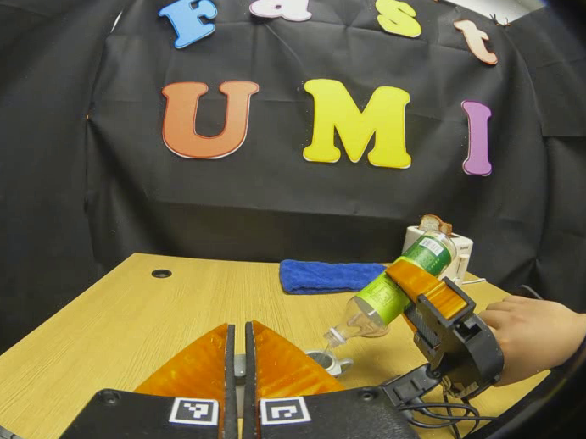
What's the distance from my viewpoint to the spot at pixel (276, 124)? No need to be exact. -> ~0.78m
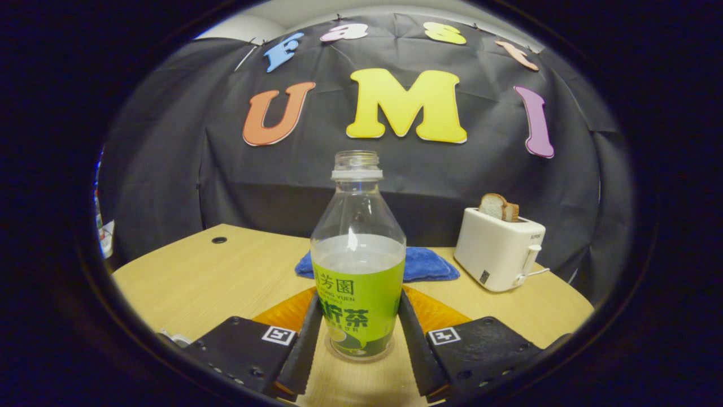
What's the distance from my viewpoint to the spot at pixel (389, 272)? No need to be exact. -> ~0.09m
